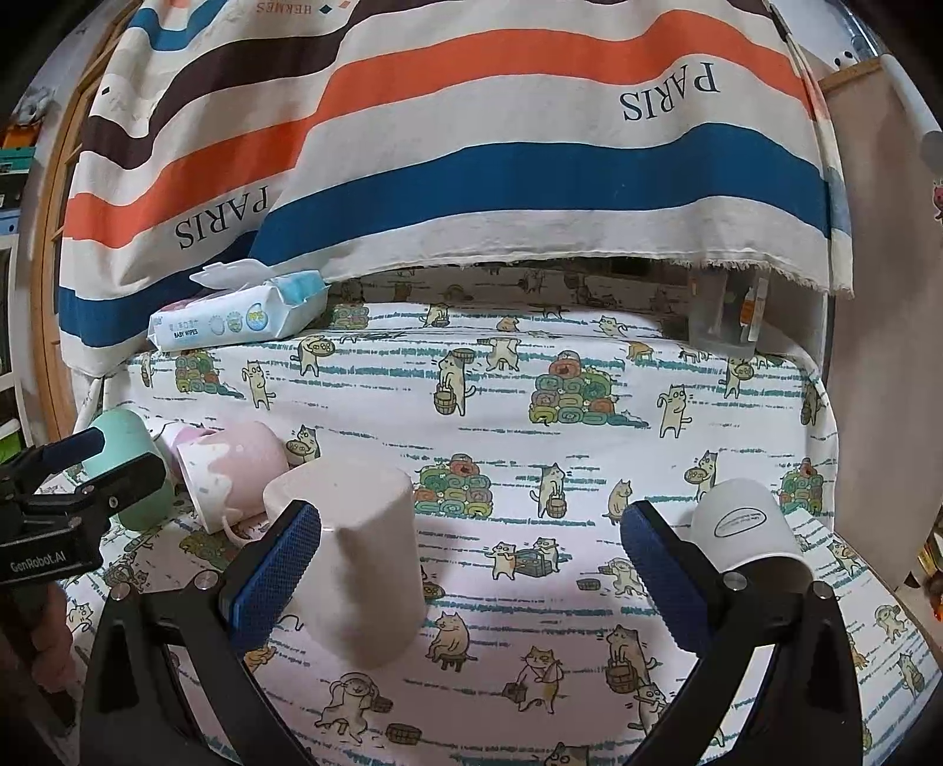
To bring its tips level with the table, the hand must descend 118 mm.
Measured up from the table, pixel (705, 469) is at 39 mm.
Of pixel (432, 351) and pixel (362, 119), pixel (432, 351) is lower.
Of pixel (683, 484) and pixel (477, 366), pixel (477, 366) is higher.
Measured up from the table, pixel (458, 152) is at 326 mm.
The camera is 189 mm above the table.
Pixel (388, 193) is 296 mm above the table.
